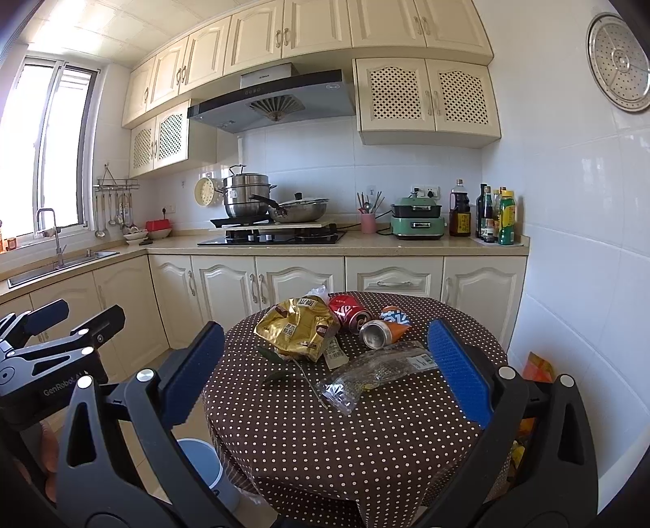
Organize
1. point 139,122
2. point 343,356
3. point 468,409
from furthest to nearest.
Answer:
point 139,122
point 343,356
point 468,409

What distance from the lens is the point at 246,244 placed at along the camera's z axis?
1.142m

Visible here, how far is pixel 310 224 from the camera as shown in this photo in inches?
44.61

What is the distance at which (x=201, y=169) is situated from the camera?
1688 mm

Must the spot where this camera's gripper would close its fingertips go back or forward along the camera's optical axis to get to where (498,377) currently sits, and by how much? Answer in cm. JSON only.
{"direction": "back", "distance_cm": 6.8}

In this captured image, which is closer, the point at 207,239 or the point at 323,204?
the point at 323,204

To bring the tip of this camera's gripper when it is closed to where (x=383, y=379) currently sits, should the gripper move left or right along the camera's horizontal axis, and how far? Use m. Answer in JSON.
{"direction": "right", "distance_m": 0.077}

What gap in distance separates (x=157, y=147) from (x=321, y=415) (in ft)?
6.283

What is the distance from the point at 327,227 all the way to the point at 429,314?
0.856m

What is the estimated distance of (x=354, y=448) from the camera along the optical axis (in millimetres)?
215

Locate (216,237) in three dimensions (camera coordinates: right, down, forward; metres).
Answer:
(-0.696, -0.083, 1.486)

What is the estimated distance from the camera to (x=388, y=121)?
1078mm

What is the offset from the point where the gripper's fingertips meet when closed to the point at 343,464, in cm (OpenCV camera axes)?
(1.7, 19.1, 6.5)

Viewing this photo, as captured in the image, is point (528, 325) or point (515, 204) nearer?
point (528, 325)

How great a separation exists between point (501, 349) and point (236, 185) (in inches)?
53.01

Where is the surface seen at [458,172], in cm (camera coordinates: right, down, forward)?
(80.0, -47.1, 132.1)

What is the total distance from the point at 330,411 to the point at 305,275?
785 millimetres

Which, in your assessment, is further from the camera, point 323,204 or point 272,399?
point 323,204

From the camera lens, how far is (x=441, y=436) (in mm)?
211

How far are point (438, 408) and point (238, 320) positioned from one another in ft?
3.673

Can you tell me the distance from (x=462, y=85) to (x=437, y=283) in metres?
1.014

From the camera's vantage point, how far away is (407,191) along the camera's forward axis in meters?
1.409

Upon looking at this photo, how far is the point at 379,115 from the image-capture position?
1.081 m

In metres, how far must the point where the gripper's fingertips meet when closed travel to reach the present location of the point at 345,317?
0.359

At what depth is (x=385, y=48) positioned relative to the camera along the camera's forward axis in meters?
0.910

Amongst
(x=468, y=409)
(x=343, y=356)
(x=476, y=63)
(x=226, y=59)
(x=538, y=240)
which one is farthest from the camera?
(x=226, y=59)

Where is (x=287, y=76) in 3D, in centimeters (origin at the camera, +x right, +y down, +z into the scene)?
(-20.4, -90.8, 107.1)
